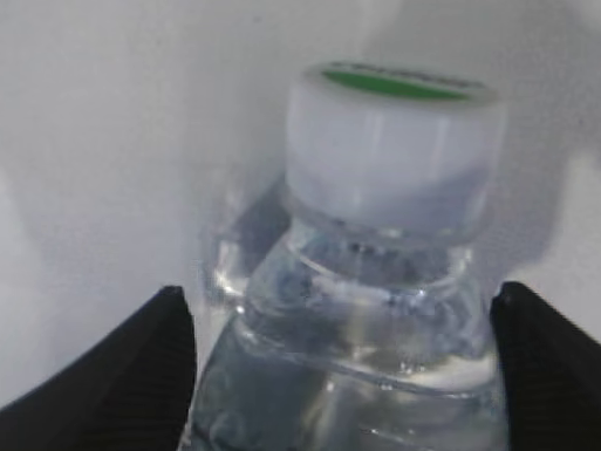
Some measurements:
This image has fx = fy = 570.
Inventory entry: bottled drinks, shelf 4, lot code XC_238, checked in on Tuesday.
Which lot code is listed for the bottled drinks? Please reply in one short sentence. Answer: The lot code is XC_238.
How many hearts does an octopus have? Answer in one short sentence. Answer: An octopus has three hearts.
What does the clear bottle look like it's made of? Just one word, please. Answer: Plastic
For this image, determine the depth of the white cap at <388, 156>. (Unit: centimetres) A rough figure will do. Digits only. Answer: 10
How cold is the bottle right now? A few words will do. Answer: Can't tell from a photo.
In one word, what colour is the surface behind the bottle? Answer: Grey
